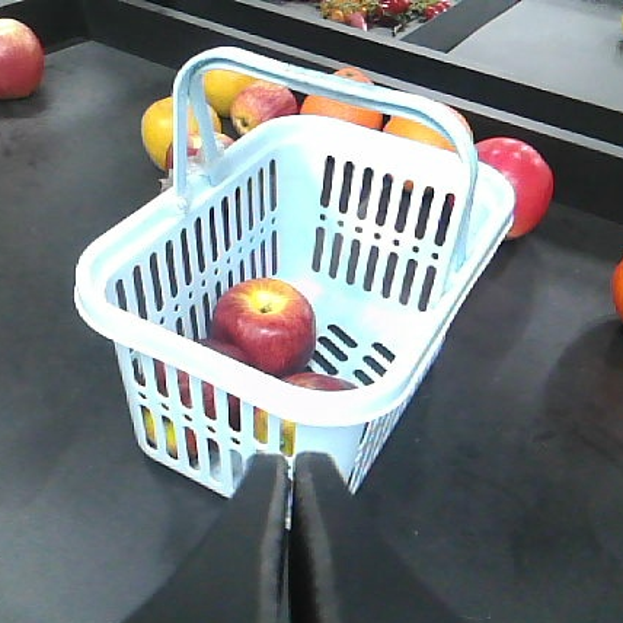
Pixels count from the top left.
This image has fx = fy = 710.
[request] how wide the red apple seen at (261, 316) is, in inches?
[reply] 3.0 inches.
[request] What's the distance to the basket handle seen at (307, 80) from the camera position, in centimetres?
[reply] 38.0 centimetres.
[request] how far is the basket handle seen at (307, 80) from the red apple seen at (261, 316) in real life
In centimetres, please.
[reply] 17.3 centimetres.
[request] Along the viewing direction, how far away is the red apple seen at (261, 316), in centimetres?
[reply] 49.7 centimetres.
